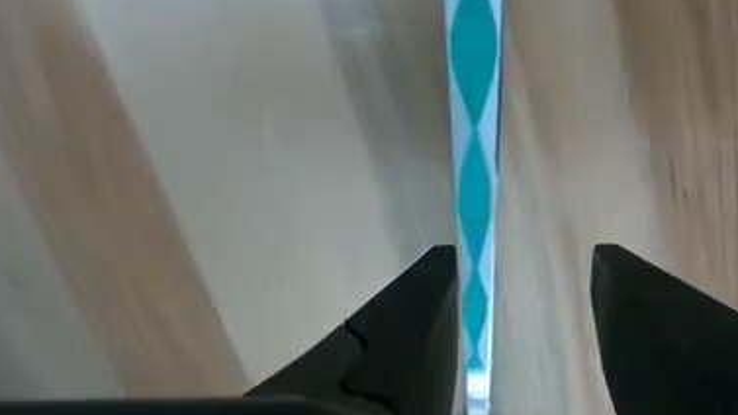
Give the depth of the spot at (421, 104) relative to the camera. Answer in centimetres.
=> I'd say 12.5cm.
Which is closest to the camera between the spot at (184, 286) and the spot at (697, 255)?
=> the spot at (697, 255)
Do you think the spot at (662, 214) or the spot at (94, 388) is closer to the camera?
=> That would be the spot at (662, 214).
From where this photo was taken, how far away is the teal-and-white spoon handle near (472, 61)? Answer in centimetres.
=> That's 11.0cm.
